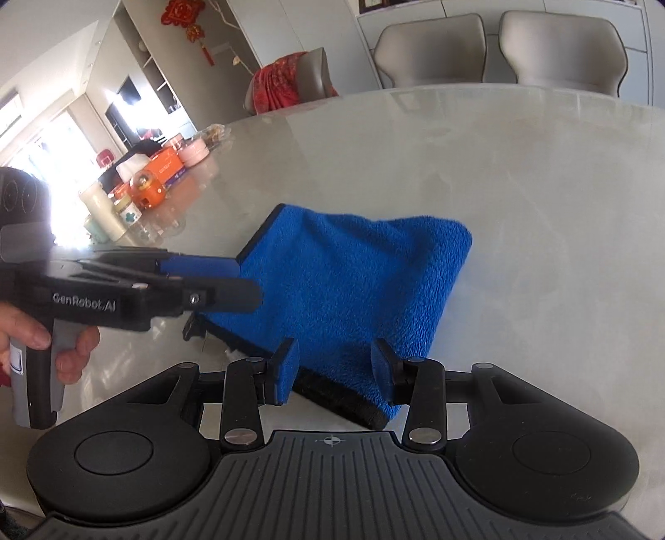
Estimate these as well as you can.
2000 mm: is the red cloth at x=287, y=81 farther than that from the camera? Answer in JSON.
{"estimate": false}
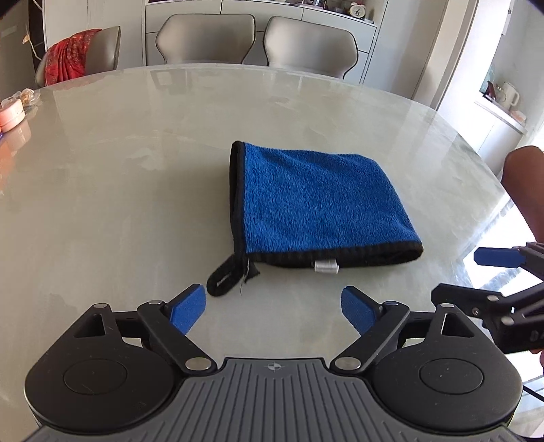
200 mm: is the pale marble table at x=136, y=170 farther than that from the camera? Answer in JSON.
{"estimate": true}
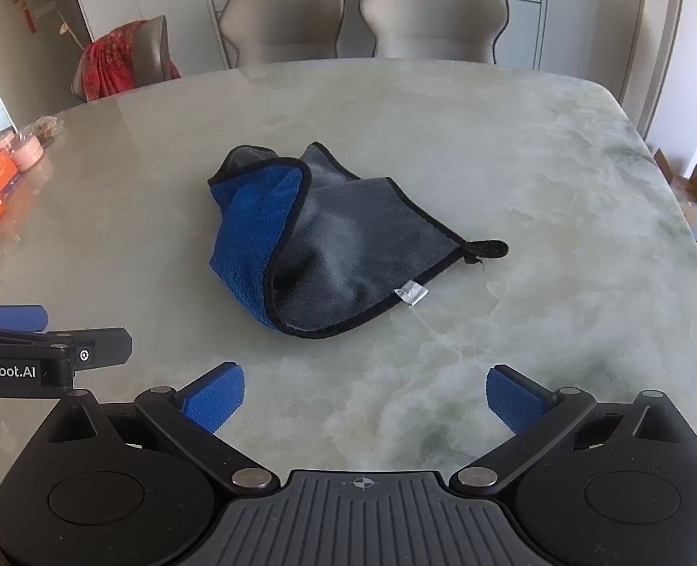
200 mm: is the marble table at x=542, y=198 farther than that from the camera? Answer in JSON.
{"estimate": true}
